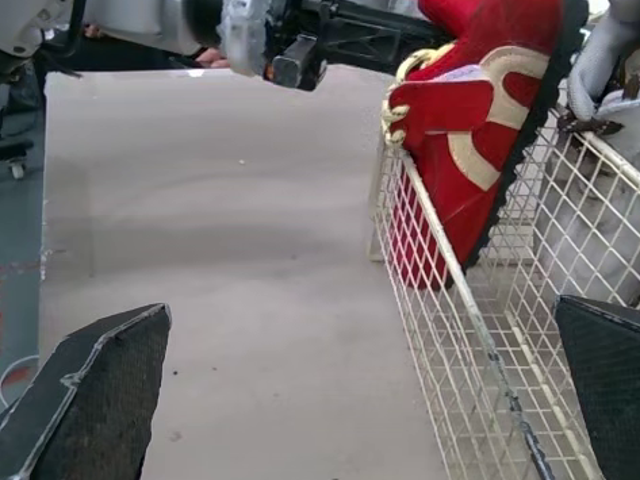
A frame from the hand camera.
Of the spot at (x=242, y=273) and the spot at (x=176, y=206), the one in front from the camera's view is the spot at (x=242, y=273).
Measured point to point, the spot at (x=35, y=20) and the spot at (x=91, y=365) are 10.1 inches apart.
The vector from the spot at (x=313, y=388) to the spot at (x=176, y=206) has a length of 7.3 inches.
